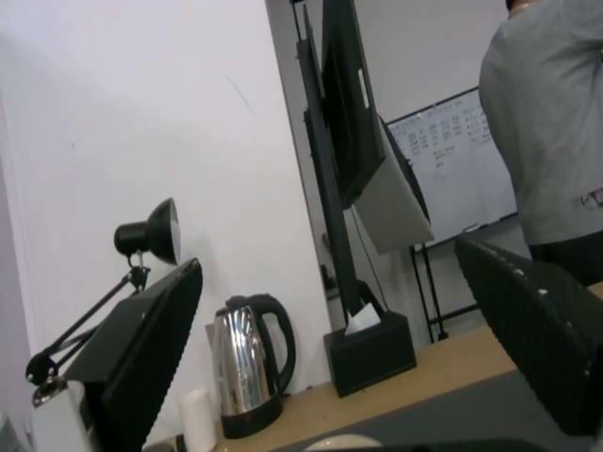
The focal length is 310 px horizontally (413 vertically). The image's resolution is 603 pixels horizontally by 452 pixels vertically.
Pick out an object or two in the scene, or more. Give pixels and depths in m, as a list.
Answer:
- black tissue box (370, 355): 0.725 m
- steel kettle (247, 365): 0.696 m

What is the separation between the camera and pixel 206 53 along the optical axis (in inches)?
34.79

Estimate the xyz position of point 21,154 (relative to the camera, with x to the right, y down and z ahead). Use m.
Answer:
(-0.827, -0.167, 0.881)

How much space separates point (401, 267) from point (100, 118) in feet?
9.172

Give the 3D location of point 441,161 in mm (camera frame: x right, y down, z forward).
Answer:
(1232, -457, 2680)

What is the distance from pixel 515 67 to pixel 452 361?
89.5 centimetres

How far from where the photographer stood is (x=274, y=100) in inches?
34.18

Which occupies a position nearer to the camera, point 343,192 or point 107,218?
point 107,218

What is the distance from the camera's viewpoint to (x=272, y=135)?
0.864 metres

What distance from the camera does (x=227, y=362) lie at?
0.699 metres

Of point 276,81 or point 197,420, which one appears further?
point 276,81

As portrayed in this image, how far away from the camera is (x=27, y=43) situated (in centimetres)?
89.7

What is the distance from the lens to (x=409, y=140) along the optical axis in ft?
8.844

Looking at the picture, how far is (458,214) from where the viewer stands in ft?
8.800

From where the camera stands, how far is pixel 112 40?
2.930ft

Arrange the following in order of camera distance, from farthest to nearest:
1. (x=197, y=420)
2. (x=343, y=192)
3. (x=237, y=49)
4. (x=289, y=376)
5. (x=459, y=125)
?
(x=459, y=125) > (x=343, y=192) > (x=237, y=49) > (x=289, y=376) > (x=197, y=420)

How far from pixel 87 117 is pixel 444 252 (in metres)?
3.074

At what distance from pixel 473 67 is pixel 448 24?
411 millimetres
